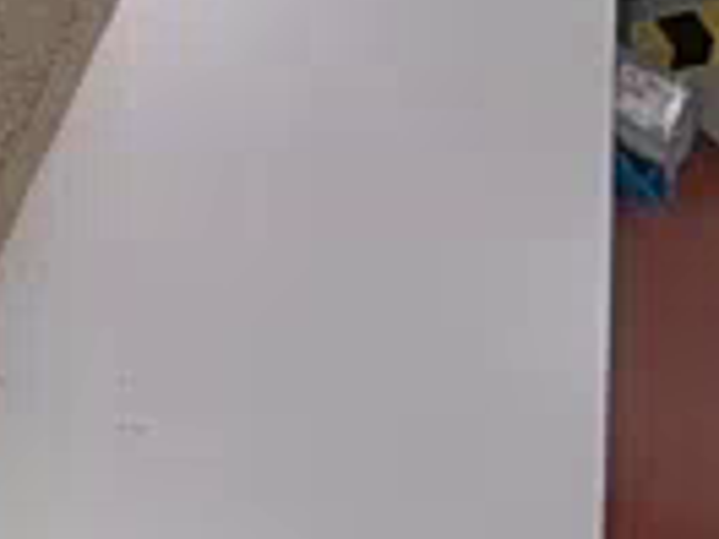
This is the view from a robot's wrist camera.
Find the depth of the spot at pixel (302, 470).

about 376 mm

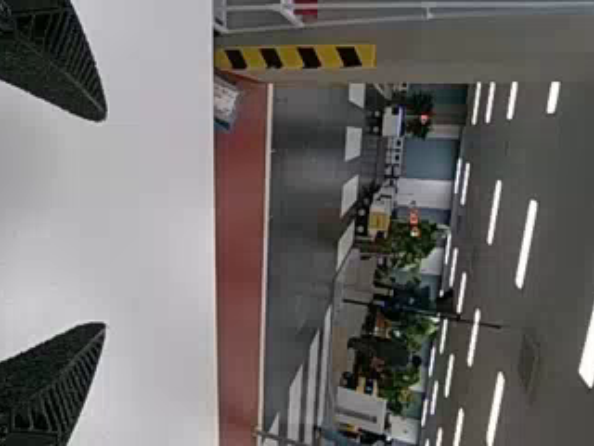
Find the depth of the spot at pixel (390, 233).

about 8930 mm

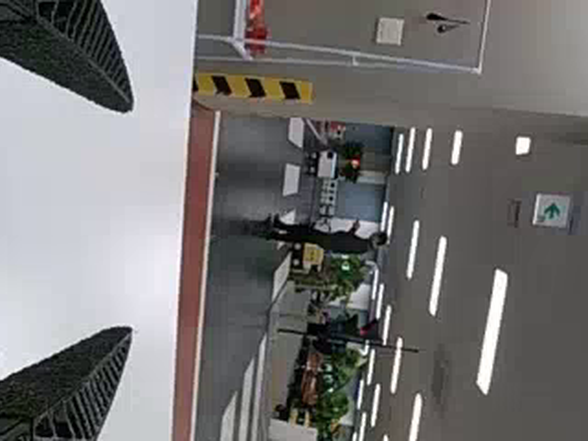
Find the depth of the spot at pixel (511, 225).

about 3821 mm

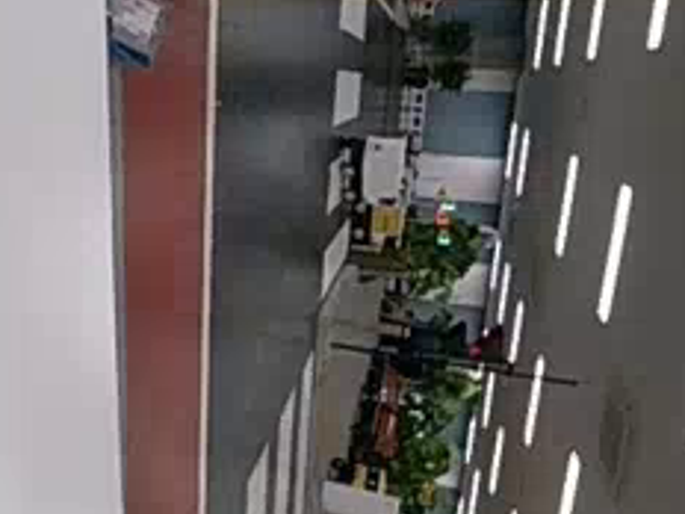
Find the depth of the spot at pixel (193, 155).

about 2735 mm

